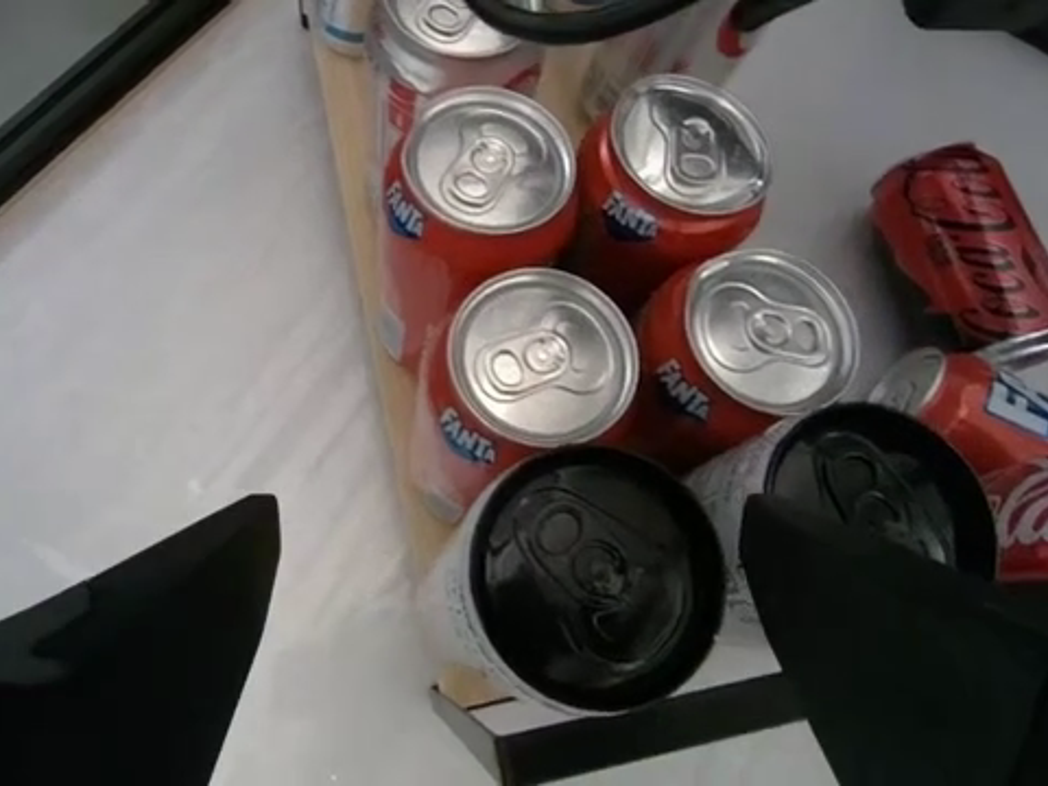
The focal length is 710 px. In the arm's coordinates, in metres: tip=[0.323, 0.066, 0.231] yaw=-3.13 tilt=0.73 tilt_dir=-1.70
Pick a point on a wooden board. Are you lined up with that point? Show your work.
Wooden board: pixel (341, 73)
Going straight down, the gripper lands at: (465, 561)
Error right in the image ~ -0.040 m
Error up in the image ~ 0.273 m
Image right, in the arm's axes = (cos(yaw), sin(yaw)) = (cos(-3.13), sin(-3.13)) = (-1.000, -0.012)
Image up, in the arm's axes = (-sin(yaw), cos(yaw)) = (0.012, -1.000)
Move = error right * image right + error up * image up = -0.040 * (-1.000, -0.012) + 0.273 * (0.012, -1.000) = (0.043, -0.273) m
New position = tip + move = (0.323, 0.066) + (0.043, -0.273) = (0.366, -0.207) m
Distance to move = sqrt(0.043**2 + (-0.273)**2) = 0.276 m
Lined up (within 0.02 m)? 0.276 >= 0.02, so no
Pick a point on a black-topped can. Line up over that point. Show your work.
Black-topped can: pixel (570, 592)
Going straight down, the gripper lands at: (465, 561)
Error right in the image ~ 0.022 m
Error up in the image ~ -0.006 m
Image right, in the arm's axes = (cos(yaw), sin(yaw)) = (cos(-3.13), sin(-3.13)) = (-1.000, -0.012)
Image up, in the arm's axes = (-sin(yaw), cos(yaw)) = (0.012, -1.000)
Move = error right * image right + error up * image up = 0.022 * (-1.000, -0.012) + (-0.006) * (0.012, -1.000) = (-0.022, 0.006) m
New position = tip + move = (0.323, 0.066) + (-0.022, 0.006) = (0.301, 0.072) m
Distance to move = sqrt((-0.022)**2 + 0.006**2) = 0.023 m
Lined up to begin with (within 0.02 m)? 0.023 >= 0.02, so no
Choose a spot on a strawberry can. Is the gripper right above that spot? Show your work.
Strawberry can: pixel (527, 378)
Going straight down, the gripper lands at: (465, 561)
Error right in the image ~ 0.023 m
Error up in the image ~ 0.054 m
Image right, in the arm's axes = (cos(yaw), sin(yaw)) = (cos(-3.13), sin(-3.13)) = (-1.000, -0.012)
Image up, in the arm's axes = (-sin(yaw), cos(yaw)) = (0.012, -1.000)
Move = error right * image right + error up * image up = 0.023 * (-1.000, -0.012) + 0.054 * (0.012, -1.000) = (-0.022, -0.054) m
New position = tip + move = (0.323, 0.066) + (-0.022, -0.054) = (0.301, 0.012) m
Distance to move = sqrt((-0.022)**2 + (-0.054)**2) = 0.058 m
Lined up (within 0.02 m)? 0.058 >= 0.02, so no
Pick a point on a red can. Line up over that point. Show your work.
Red can: pixel (983, 291)
Going straight down, the gripper lands at: (465, 561)
Error right in the image ~ 0.289 m
Error up in the image ~ 0.158 m
Image right, in the arm's axes = (cos(yaw), sin(yaw)) = (cos(-3.13), sin(-3.13)) = (-1.000, -0.012)
Image up, in the arm's axes = (-sin(yaw), cos(yaw)) = (0.012, -1.000)
Move = error right * image right + error up * image up = 0.289 * (-1.000, -0.012) + 0.158 * (0.012, -1.000) = (-0.287, -0.161) m
New position = tip + move = (0.323, 0.066) + (-0.287, -0.161) = (0.036, -0.095) m
Distance to move = sqrt((-0.287)**2 + (-0.161)**2) = 0.329 m
Lined up to begin with (within 0.02 m)? 0.329 >= 0.02, so no
